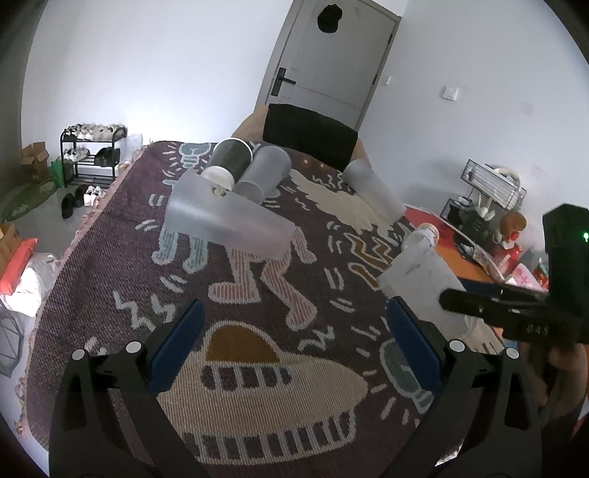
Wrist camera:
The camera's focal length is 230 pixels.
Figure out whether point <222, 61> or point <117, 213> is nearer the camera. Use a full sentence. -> Point <117, 213> and point <222, 61> differ in depth, and the closer of them is point <117, 213>.
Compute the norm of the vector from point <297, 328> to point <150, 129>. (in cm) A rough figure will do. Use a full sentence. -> Point <297, 328> and point <150, 129> sit about 191 centimeters from each other.
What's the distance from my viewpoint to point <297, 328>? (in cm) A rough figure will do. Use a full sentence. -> From the lens, point <297, 328> is about 23 centimeters away.
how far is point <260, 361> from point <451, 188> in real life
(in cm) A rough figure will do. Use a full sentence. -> A straight line from point <451, 188> to point <260, 361> would be 118 centimeters long.
